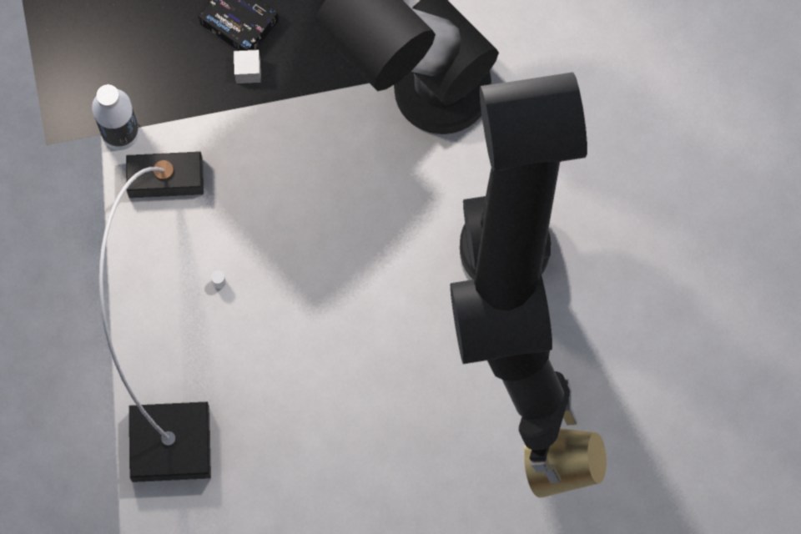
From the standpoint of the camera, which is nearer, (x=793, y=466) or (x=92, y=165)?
(x=793, y=466)

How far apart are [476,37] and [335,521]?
68.6 cm

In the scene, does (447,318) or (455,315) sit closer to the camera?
(455,315)

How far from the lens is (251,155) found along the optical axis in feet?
11.587

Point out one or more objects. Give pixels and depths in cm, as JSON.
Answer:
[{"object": "cap", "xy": [218, 279], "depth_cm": 344.9}, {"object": "block", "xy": [247, 67], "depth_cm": 353.5}]

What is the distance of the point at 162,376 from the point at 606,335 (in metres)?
0.619

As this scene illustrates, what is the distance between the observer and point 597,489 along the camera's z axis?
3.376 m

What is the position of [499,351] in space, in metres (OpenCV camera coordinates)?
(0.115, 0.098, 2.873)

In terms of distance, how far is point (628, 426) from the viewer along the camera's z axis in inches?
133.94

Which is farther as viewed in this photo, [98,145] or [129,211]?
[98,145]

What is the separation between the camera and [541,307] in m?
2.854

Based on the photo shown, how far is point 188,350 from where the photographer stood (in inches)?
135.64

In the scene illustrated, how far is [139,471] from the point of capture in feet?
11.030

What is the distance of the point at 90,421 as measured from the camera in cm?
429.3

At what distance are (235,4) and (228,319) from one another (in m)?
0.466

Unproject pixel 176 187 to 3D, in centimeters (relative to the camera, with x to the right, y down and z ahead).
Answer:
(-31.5, -11.2, 348.3)

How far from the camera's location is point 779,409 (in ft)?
11.175

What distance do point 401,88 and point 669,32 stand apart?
40.1cm
